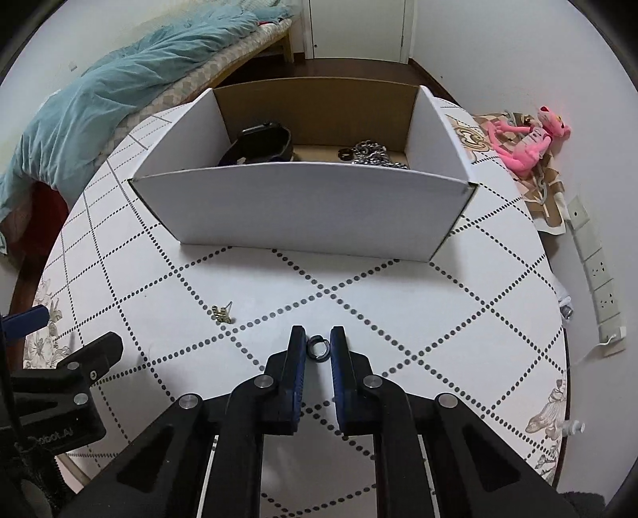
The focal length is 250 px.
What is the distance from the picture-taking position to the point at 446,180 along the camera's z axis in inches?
3.38

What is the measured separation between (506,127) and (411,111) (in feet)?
2.424

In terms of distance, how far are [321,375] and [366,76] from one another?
1.878 meters

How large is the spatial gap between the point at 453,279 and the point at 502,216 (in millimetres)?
89

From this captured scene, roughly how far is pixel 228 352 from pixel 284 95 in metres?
0.191

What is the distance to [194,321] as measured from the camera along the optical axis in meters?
0.136

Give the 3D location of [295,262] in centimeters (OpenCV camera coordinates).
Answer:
(-1.4, -0.5, 15.1)

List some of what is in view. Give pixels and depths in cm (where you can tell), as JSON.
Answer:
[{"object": "small dark ring", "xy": [318, 347]}, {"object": "wall socket strip", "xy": [598, 275]}, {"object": "pink plush toy", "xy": [526, 144]}, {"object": "round table", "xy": [399, 303], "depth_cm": 13.6}, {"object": "white cardboard box", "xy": [311, 211], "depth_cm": 11.8}, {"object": "small gold earring", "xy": [221, 313], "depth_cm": 13.7}]

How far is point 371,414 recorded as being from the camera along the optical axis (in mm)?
63

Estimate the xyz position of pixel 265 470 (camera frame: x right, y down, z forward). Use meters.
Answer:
(-0.027, 0.105, 0.096)

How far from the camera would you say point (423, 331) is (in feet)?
0.417

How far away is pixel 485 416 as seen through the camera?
99 mm

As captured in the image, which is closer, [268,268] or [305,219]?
[305,219]

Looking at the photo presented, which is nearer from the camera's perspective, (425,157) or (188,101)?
(425,157)

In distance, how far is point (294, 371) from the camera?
81 millimetres

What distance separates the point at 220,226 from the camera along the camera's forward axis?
13.8 centimetres

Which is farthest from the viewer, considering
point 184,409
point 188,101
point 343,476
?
point 188,101

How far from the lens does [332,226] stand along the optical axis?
4.98 inches
